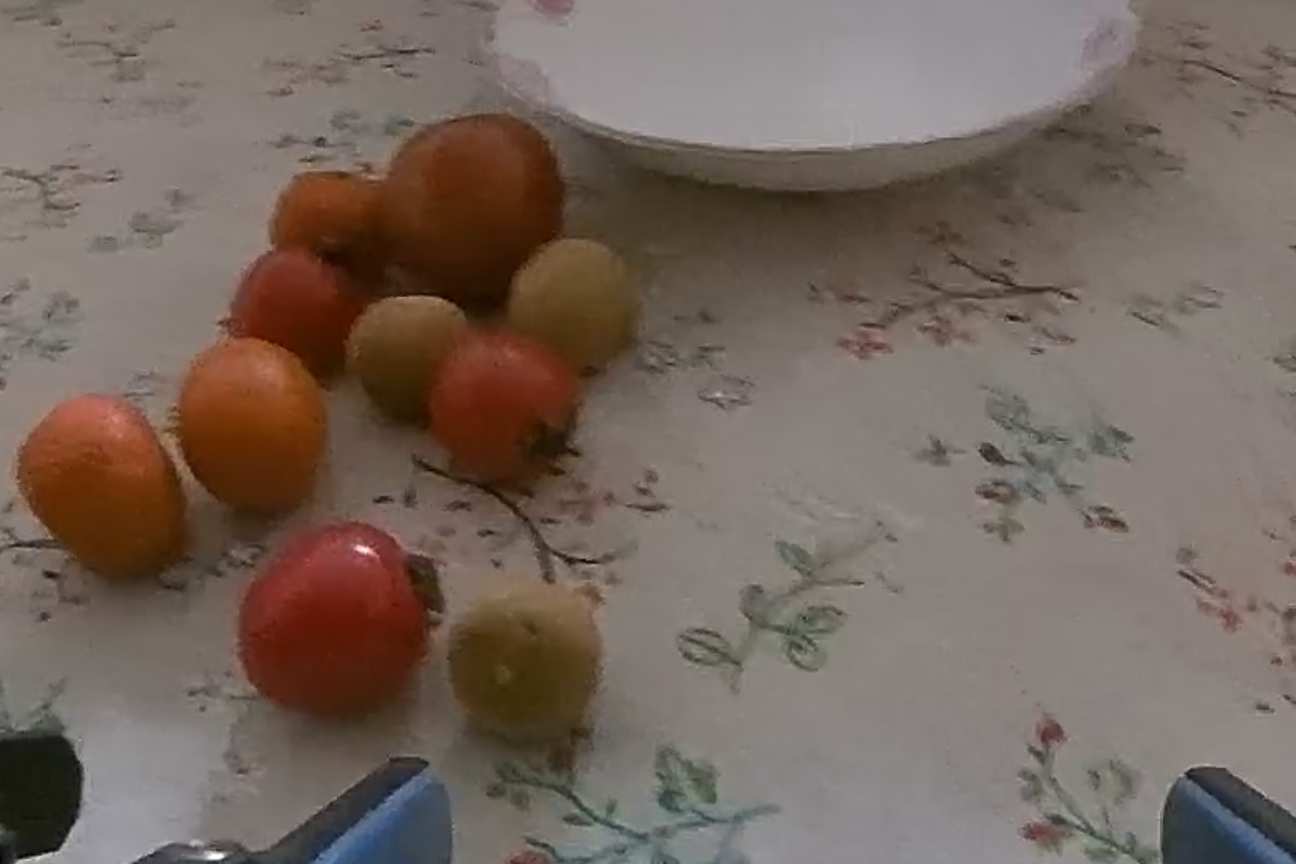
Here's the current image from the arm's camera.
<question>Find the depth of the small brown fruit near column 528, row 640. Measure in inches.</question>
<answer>7.5 inches.</answer>
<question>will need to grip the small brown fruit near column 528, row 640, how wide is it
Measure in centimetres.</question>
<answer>2.5 centimetres.</answer>
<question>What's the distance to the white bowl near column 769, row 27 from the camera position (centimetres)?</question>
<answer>35.2 centimetres.</answer>
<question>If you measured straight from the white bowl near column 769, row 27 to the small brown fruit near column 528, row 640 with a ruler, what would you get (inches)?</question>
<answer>9.1 inches.</answer>
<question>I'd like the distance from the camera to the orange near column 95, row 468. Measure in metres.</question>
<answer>0.207 metres.</answer>
